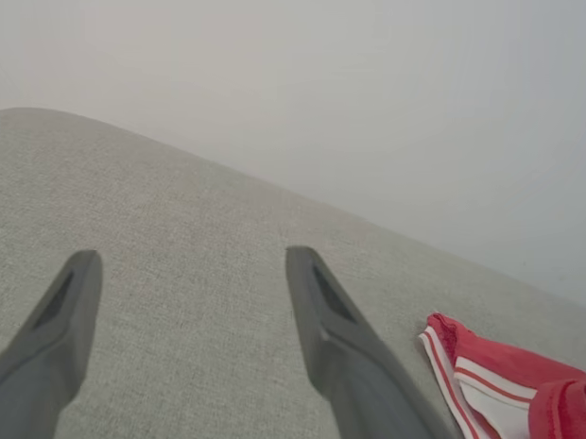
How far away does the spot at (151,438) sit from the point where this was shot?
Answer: 205mm.
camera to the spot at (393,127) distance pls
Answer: 706mm.
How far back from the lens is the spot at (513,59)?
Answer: 662mm.
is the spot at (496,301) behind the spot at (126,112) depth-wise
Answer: No.
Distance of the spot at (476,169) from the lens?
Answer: 732mm.
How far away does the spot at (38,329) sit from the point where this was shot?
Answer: 74mm.
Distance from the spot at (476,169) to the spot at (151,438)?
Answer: 645mm.
